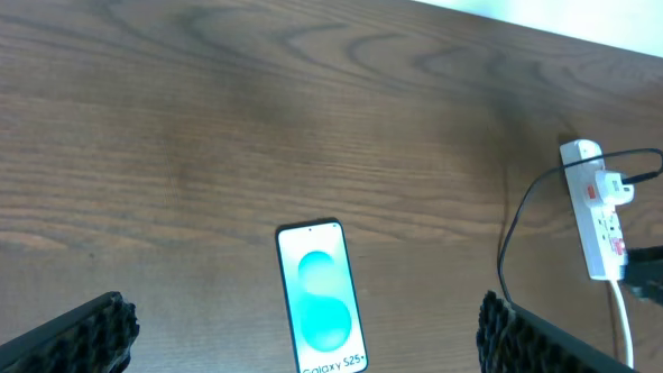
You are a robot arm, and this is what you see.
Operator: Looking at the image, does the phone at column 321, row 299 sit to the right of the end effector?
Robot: Yes.
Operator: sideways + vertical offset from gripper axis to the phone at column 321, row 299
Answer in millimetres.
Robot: right by 12, then down by 196
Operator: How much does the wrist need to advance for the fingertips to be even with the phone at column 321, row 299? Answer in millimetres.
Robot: 217
